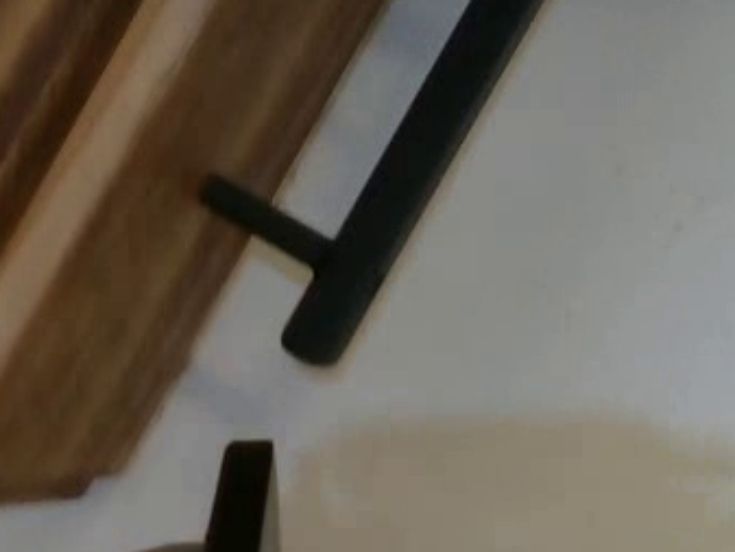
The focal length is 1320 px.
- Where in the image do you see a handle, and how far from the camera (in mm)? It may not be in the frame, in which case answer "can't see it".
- (461, 86), 350 millimeters
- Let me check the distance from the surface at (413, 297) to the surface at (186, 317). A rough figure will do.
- Around 71 millimeters.
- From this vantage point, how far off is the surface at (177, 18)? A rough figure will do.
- Around 316 millimeters.
